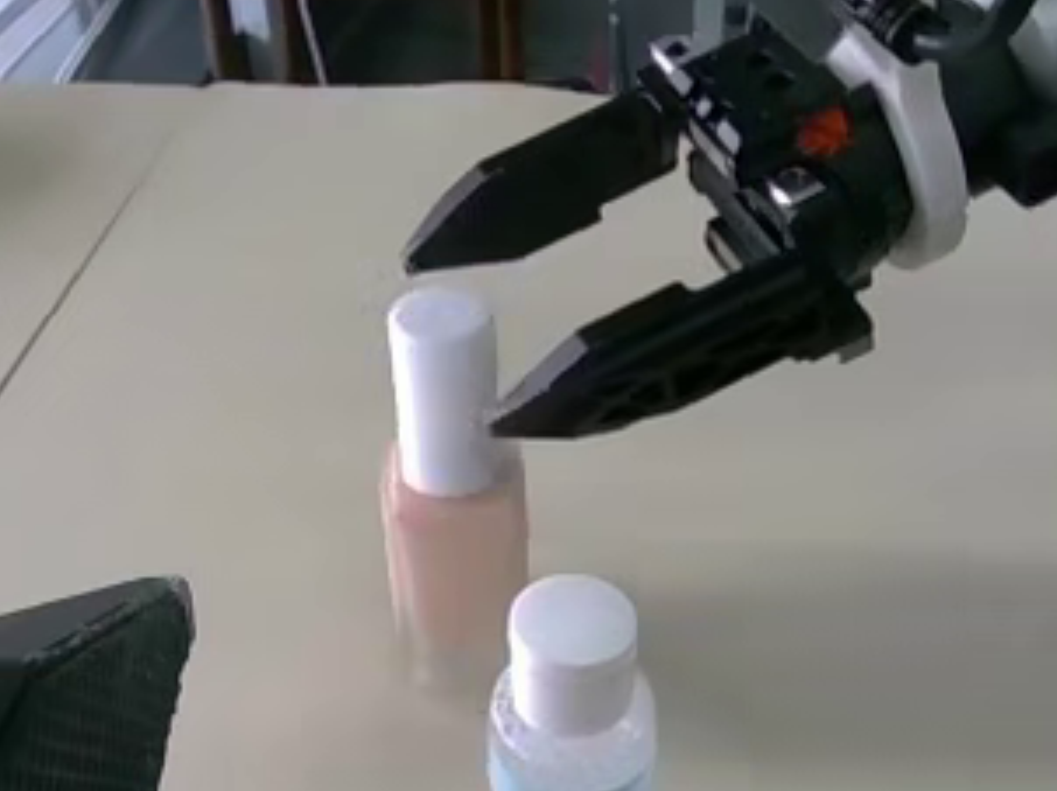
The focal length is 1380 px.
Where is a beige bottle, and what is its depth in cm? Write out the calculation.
Position in the image: (449, 481)
Opposite edges: (382, 499), (521, 486)
Apparent span = sqrt((521 - 382)^2 + (499 - 486)^2) = 140 px
True span ≈ 3.3 cm
Distance from the camera = focal length * true span / apparent span = 1380 * 3.3 / 140 = 32.5 cm
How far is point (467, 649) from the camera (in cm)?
35.1
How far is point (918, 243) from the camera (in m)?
0.300
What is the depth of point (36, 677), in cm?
7.6
